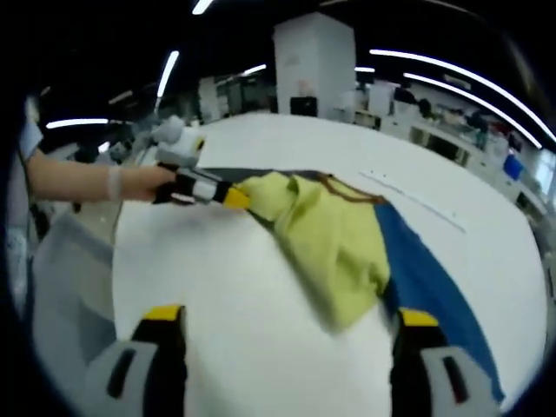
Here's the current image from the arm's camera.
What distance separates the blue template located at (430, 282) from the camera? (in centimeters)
Maybe 17.7 centimeters.
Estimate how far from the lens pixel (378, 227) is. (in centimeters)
26.1 centimeters, roughly.
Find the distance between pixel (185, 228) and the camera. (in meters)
About 0.289 meters.
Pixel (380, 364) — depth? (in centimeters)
It's about 12.0 centimeters away.
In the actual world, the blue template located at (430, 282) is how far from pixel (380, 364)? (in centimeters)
Roughly 12.9 centimeters in a straight line.
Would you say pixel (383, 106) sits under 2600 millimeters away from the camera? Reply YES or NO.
YES
